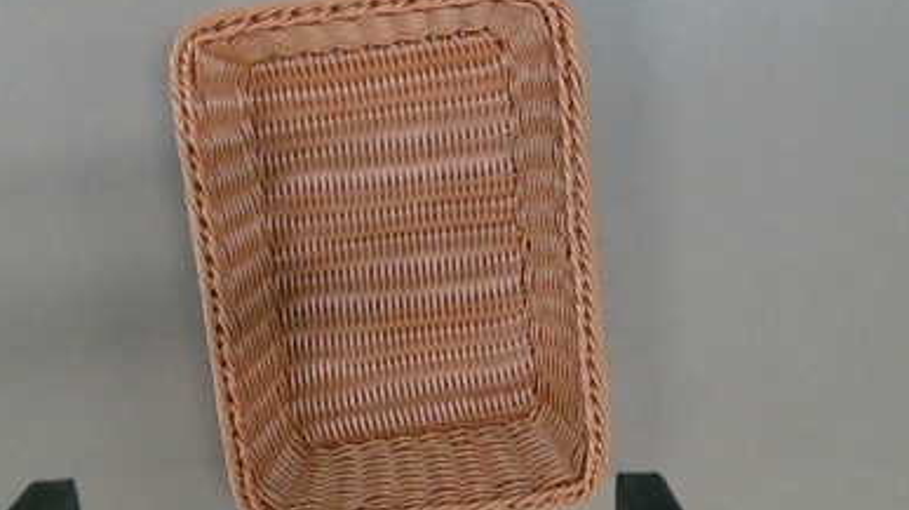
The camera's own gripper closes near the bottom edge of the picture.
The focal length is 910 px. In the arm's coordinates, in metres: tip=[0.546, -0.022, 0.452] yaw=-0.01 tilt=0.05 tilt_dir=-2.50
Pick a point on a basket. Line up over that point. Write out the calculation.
Basket: pixel (386, 144)
Spot straight below the gripper: (414, 154)
Error right in the image ≈ -0.018 m
Error up in the image ≈ 0.007 m
Image right, in the arm's axes = (cos(yaw), sin(yaw)) = (cos(-0.01), sin(-0.01)) = (1.000, -0.010)
Image up, in the arm's axes = (-sin(yaw), cos(yaw)) = (0.010, 1.000)
Move = error right × image right + error up × image up = -0.018 × (1.000, -0.010) + 0.007 × (0.010, 1.000) = (-0.018, 0.007) m
Target = tip + move = (0.546, -0.022) + (-0.018, 0.007) = (0.528, -0.015) m
Length of the move = √((-0.018)² + 0.007²) = 0.019 m
Lined up before moving (within 0.02 m)? 0.019 < 0.02, so yes
